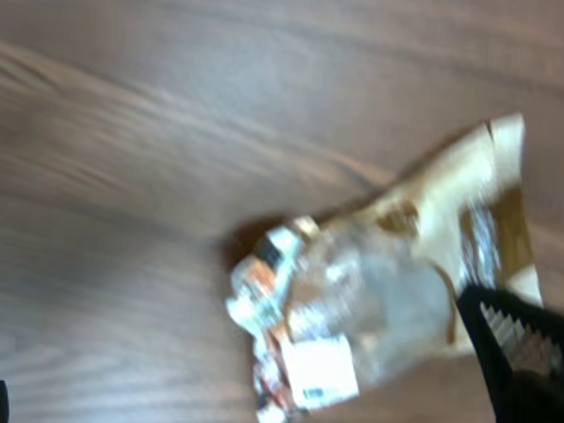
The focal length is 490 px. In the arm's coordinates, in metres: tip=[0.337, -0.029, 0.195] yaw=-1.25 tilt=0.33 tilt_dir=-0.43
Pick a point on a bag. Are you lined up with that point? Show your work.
Bag: at (384, 297)
Spot straight below the gripper: (156, 205)
Error right in the picture ~ 0.136 m
Error up in the picture ~ -0.058 m
Picture right, in the arm's axes = (cos(yaw), sin(yaw)) = (cos(-1.25), sin(-1.25)) = (0.315, -0.949)
Picture up, in the arm's axes = (-sin(yaw), cos(yaw)) = (0.949, 0.315)
Move = error right * picture right + error up * picture up = 0.136 * (0.315, -0.949) + (-0.058) * (0.949, 0.315) = (-0.012, -0.147) m
Goal = tip + move = (0.337, -0.029) + (-0.012, -0.147) = (0.325, -0.176) m
Distance to move = sqrt((-0.012)**2 + (-0.147)**2) = 0.147 m
Lined up (within 0.02 m)? 0.147 >= 0.02, so no
